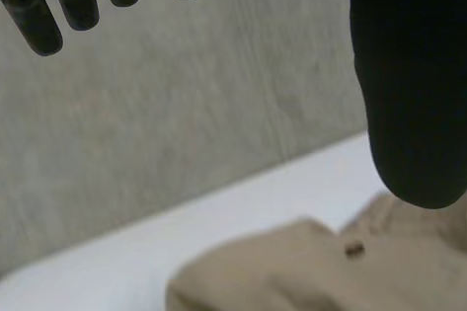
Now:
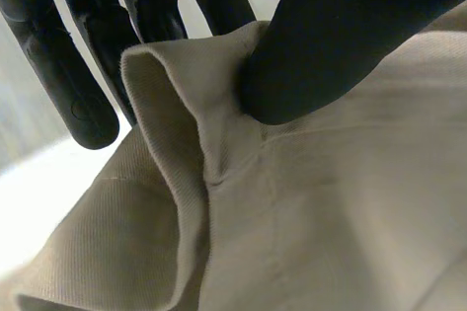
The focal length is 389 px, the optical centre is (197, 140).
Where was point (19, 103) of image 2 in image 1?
[48, 188]
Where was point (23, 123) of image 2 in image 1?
[48, 211]
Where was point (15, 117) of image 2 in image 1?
[41, 204]
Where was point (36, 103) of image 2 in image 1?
[66, 190]
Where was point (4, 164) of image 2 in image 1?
[20, 252]
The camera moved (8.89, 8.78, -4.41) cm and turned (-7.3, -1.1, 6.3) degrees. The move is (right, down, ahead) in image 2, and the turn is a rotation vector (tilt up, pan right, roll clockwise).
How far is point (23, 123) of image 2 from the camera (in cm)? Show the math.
Match in image 1: (48, 211)
Lens distortion: small
Without the rotation = (48, 211) rotated by (7.3, 1.1, -6.3) degrees = (65, 176)
Parallax in y = 176 − 123 = 53 px
Pixels from centre = 176 − 140 = 36 px
Depth = (focal length × move down − pixels from centre × move ahead) ÷ parallax = (389 × 8.78 − 36 × (-4.41)) ÷ 53 = (3415.42 − (-158.76)) ÷ 53 = 3574.18 ÷ 53 = 67.4 cm
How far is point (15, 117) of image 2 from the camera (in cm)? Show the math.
Match in image 1: (41, 204)
Lens distortion: small
Without the rotation = (41, 204) rotated by (7.3, 1.1, -6.3) degrees = (57, 170)
Parallax in y = 170 − 117 = 53 px
Pixels from centre = 170 − 140 = 30 px
Depth = (focal length × move down − pixels from centre × move ahead) ÷ parallax = (389 × 8.78 − 30 × (-4.41)) ÷ 53 = (3415.42 − (-132.3)) ÷ 53 = 3547.72 ÷ 53 = 66.9 cm
